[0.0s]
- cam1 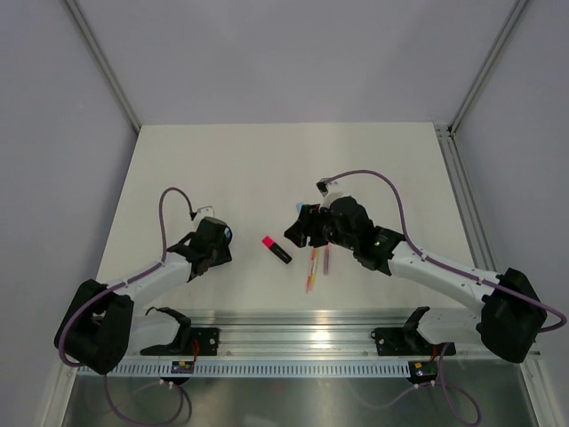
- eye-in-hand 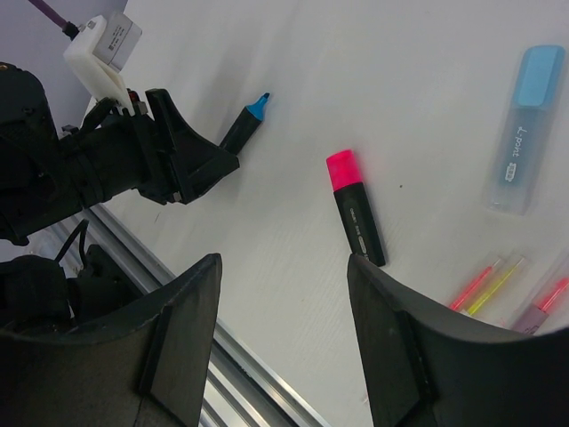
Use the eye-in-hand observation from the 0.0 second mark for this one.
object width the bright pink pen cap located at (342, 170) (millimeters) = 27
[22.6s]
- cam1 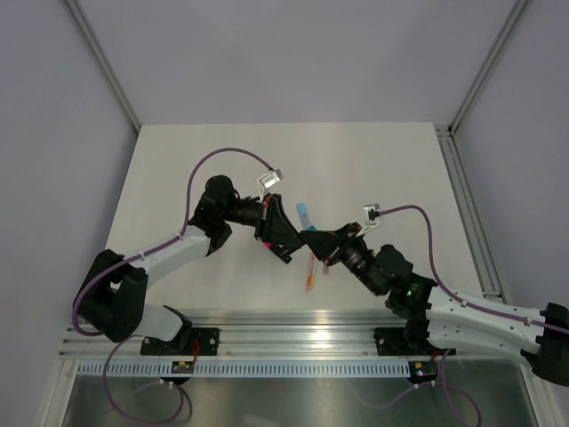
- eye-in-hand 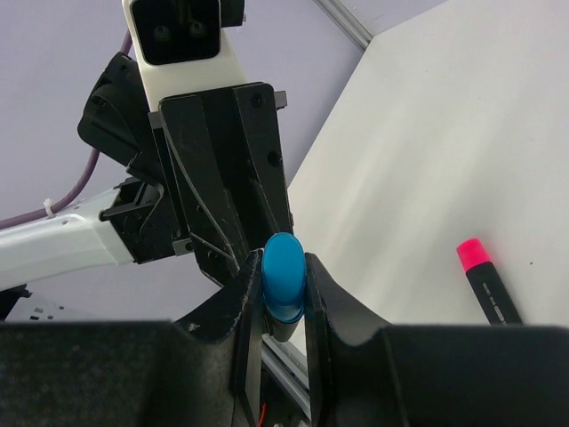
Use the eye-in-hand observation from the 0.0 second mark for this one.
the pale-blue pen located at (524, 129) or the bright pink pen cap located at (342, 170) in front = pale-blue pen
